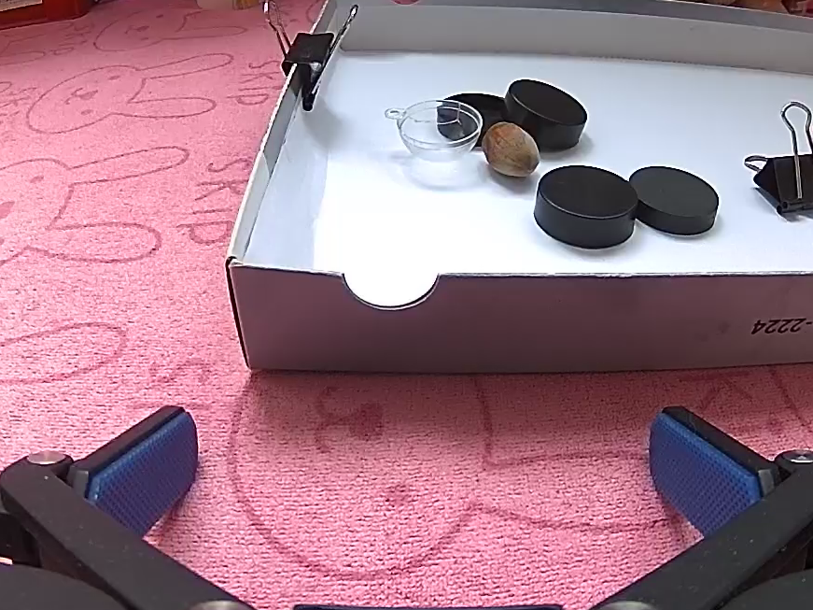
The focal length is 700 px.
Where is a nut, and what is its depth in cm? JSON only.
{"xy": [510, 147], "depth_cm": 24.3}
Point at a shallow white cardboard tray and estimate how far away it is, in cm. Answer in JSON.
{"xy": [620, 319], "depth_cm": 16.3}
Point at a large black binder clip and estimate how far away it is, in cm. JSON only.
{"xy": [797, 184], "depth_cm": 24.0}
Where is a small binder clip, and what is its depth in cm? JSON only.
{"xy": [309, 53], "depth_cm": 26.1}
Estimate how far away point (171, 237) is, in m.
0.23
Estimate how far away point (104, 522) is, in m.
0.07
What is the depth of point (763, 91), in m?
0.33
